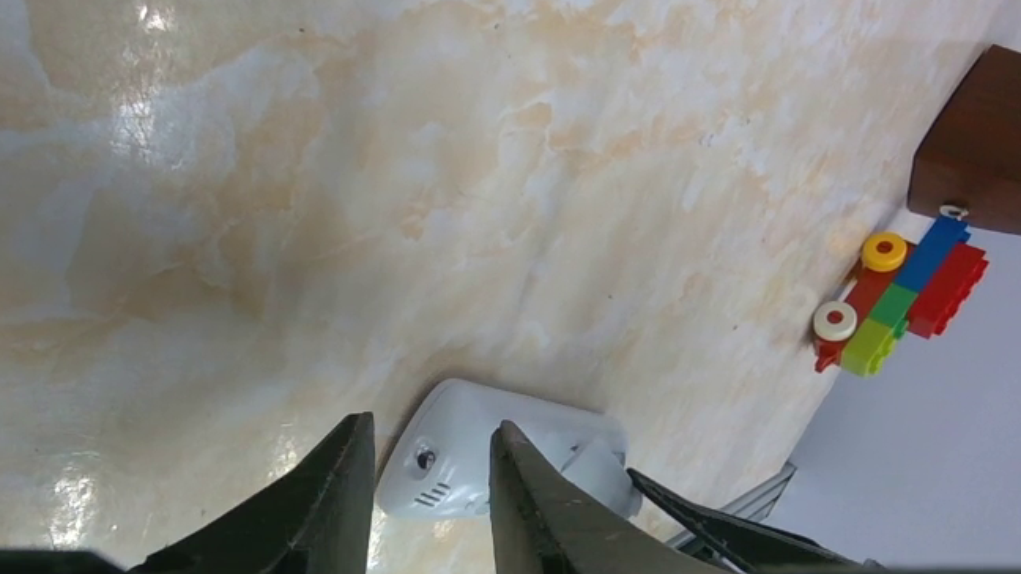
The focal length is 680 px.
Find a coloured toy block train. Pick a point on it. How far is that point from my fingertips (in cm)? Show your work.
Where the fingertips would meet: at (427, 437), depth ≈ 14.9 cm
Coloured toy block train: at (905, 297), depth ≈ 48.7 cm
Ahead = object depth - fingertip depth = 48.7 - 14.9 = 33.8 cm
Right of the fingertips ≈ 34.5 cm
Down from the fingertips ≈ -5.6 cm
Distance = sqrt(ahead^2 + right^2 + down^2) = sqrt(33.8^2 + 34.5^2 + (-5.6)^2) = 48.6 cm
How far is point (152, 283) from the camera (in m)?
0.122
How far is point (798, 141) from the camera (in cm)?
30.8
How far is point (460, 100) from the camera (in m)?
0.152
